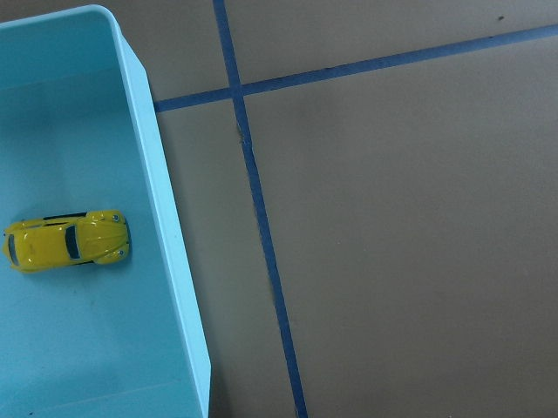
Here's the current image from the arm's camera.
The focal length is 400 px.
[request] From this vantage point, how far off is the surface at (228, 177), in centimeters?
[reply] 38.1cm
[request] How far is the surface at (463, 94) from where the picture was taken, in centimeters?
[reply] 38.6cm
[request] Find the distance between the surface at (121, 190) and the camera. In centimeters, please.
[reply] 37.5cm
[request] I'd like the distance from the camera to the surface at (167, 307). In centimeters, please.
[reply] 38.7cm
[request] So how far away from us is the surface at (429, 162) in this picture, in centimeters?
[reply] 39.0cm
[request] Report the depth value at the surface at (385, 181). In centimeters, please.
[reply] 38.9cm
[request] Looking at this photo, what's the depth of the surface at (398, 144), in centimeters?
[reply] 38.7cm
